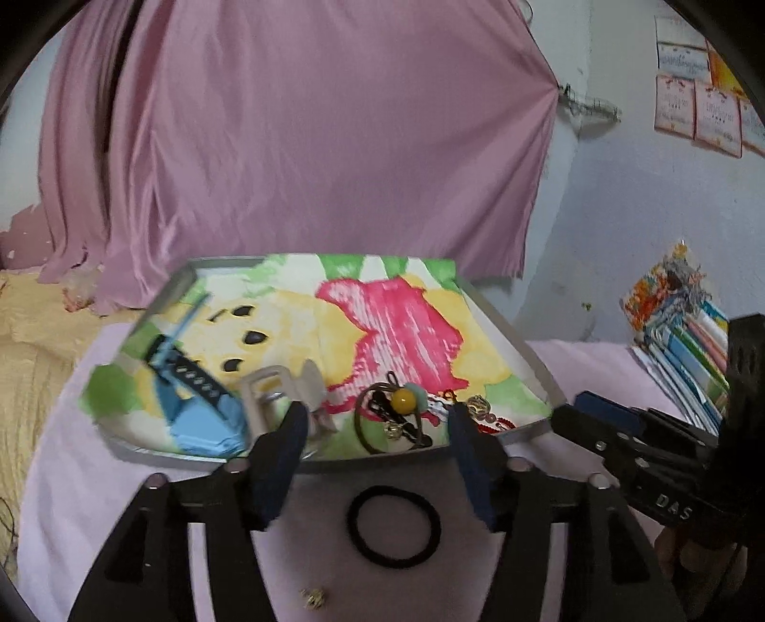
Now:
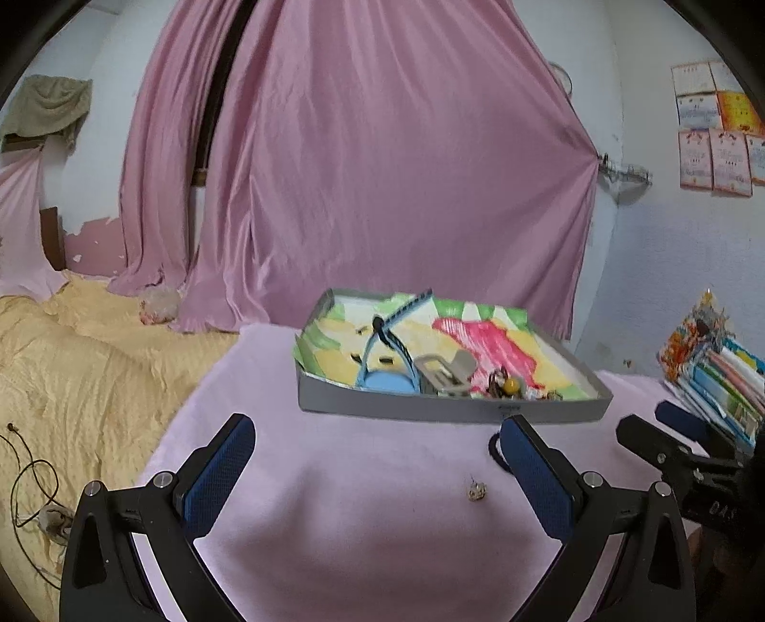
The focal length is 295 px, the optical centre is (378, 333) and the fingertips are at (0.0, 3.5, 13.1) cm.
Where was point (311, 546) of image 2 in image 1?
out of view
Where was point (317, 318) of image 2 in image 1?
[159, 312]
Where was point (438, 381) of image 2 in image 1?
[261, 420]
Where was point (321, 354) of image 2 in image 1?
[143, 373]
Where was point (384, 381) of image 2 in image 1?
[196, 423]
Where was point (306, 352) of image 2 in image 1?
[116, 382]
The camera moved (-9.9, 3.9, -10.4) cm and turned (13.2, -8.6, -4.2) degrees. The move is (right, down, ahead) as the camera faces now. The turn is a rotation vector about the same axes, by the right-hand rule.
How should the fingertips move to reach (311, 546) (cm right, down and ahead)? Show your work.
Same point in image 1: out of view, so can't triangulate
Estimated depth ~ 12.8 cm
Right of the camera ~ -3.7 cm
Down from the camera ~ 11.7 cm
From the fingertips = (right, down, depth) - fingertips = (-3.7, 11.7, 12.8) - (0.0, 3.5, 13.1) = (-3.7, 8.2, -0.3) cm
Between the fingers? no
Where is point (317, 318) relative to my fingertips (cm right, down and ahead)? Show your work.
Same point in image 1: (159, 312)
Lens distortion: too large to triangulate
Estimated depth ~ 35.6 cm
Right of the camera = (x - centre x) * depth / focal length = (317 - 378) * 35.6 / 295 = -7.4 cm
Down from the camera = (y - centre y) * depth / focal length = (318 - 333) * 35.6 / 295 = -1.8 cm
From the fingertips = (right, down, depth) - fingertips = (-7.4, -1.8, 35.6) - (0.0, 3.5, 13.1) = (-7.4, -5.3, 22.5) cm
Between the fingers? no
